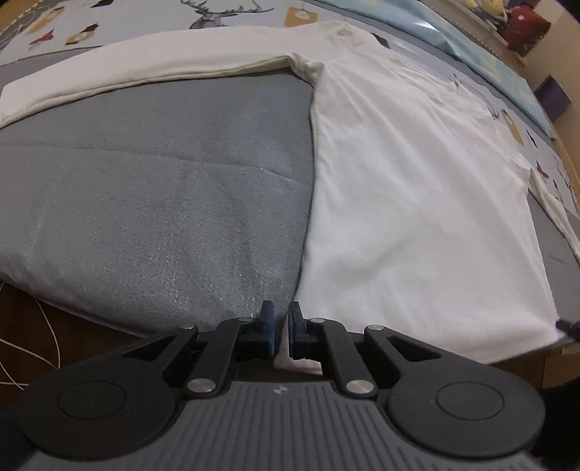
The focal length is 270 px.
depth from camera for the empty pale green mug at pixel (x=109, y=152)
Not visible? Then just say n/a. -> n/a
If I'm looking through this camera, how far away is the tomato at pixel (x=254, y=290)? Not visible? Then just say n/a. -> n/a
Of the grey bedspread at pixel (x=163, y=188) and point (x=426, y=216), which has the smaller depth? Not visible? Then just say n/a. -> The grey bedspread at pixel (x=163, y=188).
